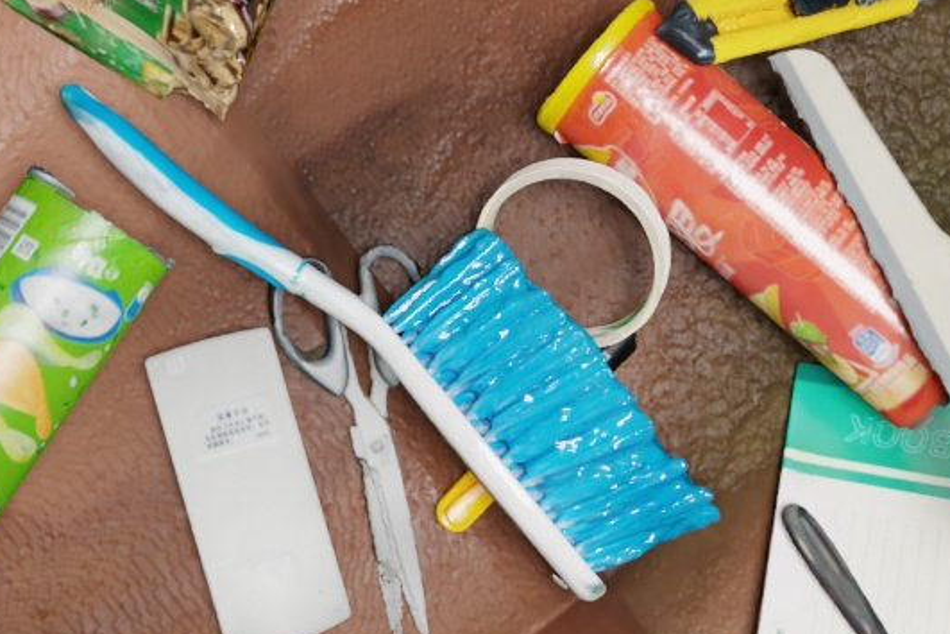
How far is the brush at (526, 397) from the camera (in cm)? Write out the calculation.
Opposite edges: (62, 86), (606, 588)
True size across the line of sight ≈ 31.1 cm
Apparent size = √((606 − 62)² + (588 − 86)²) = 740 px
Focal length ≈ 1640 px
Distance from the camera = focal length × true size / apparent size = 1640 × 31.1 / 740 = 68.9 cm
